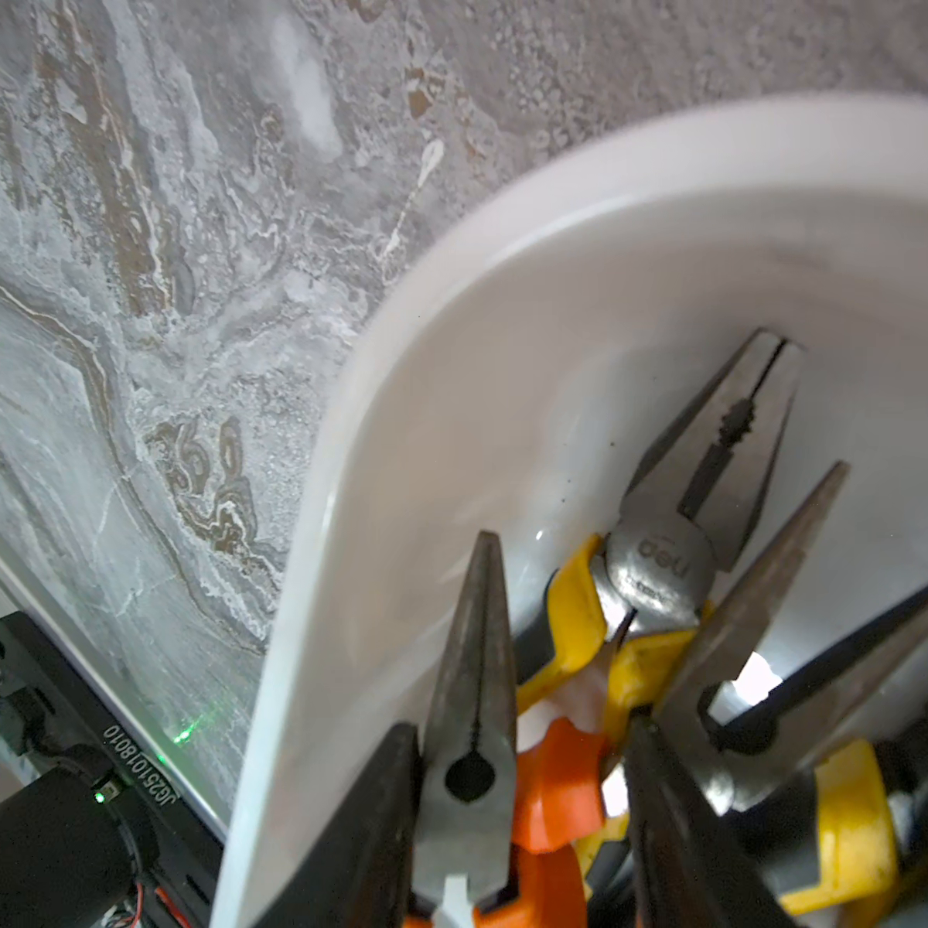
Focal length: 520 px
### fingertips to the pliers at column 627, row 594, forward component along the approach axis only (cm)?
1.6 centimeters.

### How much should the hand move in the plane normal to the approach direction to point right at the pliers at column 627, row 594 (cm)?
Right by 1.8 centimeters, up by 2.1 centimeters.

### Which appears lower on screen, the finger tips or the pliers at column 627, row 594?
The finger tips.

